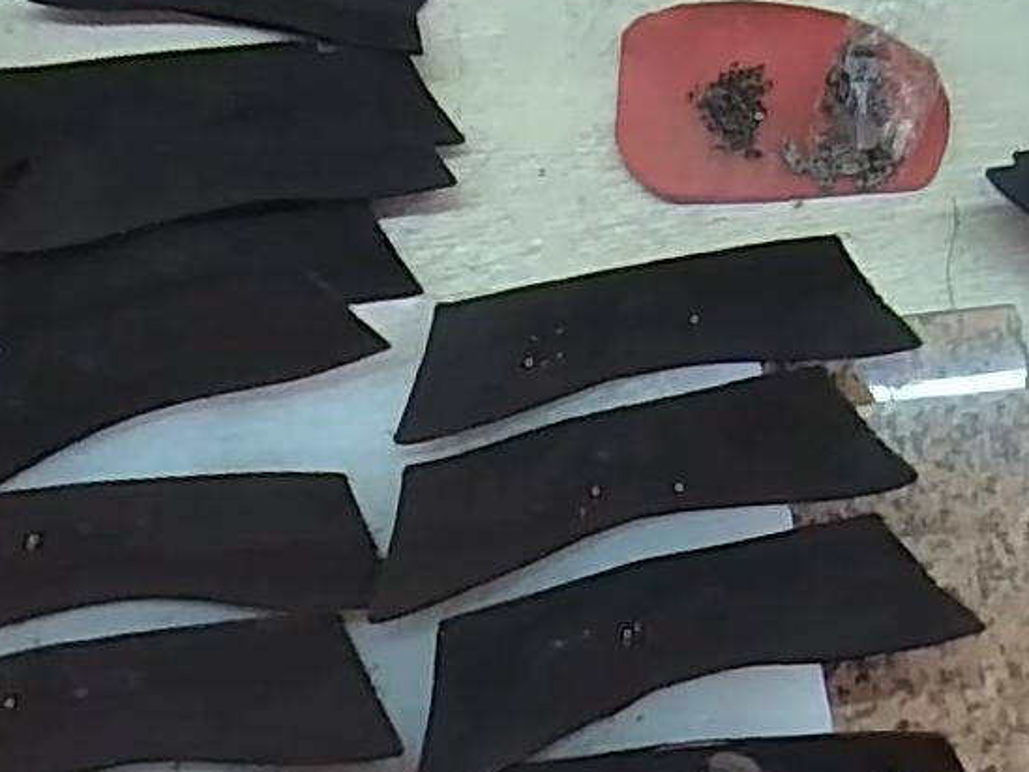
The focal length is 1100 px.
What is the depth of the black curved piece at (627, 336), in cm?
52.9
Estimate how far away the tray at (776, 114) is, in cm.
64.5
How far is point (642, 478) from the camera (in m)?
0.497
